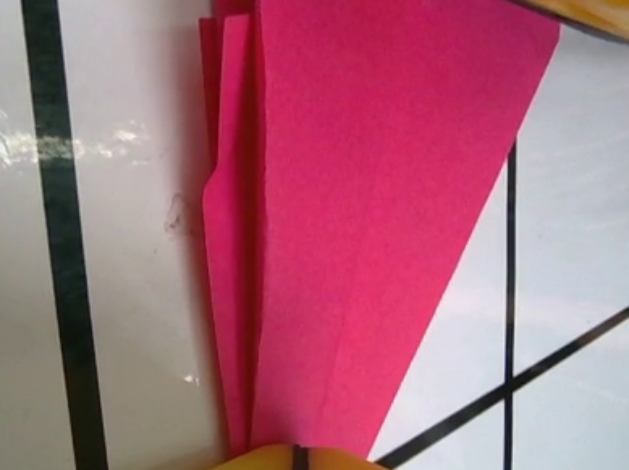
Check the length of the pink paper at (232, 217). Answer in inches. It measures roughly 2.3 inches.
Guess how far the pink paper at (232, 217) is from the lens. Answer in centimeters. Looks like 8.3 centimeters.
